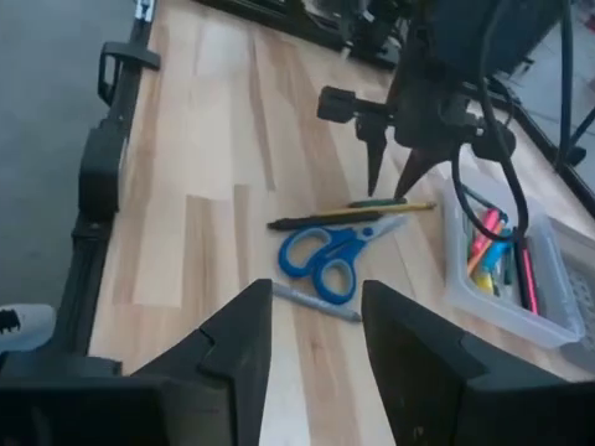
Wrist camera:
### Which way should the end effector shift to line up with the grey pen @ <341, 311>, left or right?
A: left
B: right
B

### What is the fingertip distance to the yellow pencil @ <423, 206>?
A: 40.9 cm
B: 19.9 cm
A

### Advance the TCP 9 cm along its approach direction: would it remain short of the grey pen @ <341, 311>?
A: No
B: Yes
B

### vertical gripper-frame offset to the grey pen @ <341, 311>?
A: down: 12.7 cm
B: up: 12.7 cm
A

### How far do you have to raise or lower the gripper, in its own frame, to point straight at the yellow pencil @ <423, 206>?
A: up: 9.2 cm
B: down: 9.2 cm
B

